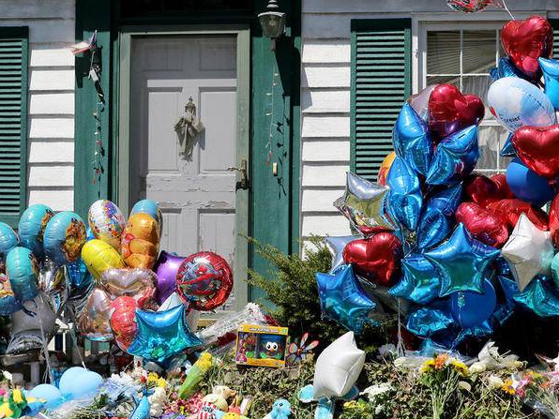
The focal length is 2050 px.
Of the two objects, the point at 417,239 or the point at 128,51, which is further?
the point at 128,51

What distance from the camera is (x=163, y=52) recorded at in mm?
17173

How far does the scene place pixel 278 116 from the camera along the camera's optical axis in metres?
16.6

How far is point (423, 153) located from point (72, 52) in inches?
205

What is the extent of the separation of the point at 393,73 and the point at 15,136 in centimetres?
321

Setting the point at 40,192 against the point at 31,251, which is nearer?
the point at 31,251

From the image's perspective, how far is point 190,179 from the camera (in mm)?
16957

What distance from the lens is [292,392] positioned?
1270 cm

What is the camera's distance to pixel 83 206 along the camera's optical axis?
16947 mm

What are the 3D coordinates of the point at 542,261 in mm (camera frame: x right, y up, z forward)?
(1494, -298, 11626)

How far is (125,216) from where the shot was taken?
16.9m

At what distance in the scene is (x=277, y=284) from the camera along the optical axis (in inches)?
551

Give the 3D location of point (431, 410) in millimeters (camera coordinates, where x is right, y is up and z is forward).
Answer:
(885, -1165, 11890)

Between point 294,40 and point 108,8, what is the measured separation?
1.62 m

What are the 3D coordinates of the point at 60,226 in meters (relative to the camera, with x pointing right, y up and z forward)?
(-1.46, -0.11, 13.70)

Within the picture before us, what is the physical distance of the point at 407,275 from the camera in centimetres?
1228

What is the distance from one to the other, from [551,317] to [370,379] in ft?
4.30

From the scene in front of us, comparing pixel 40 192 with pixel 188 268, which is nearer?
pixel 188 268

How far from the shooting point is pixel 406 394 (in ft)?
39.3

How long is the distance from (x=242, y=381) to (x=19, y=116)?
495 cm

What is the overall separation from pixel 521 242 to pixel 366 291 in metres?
1.50
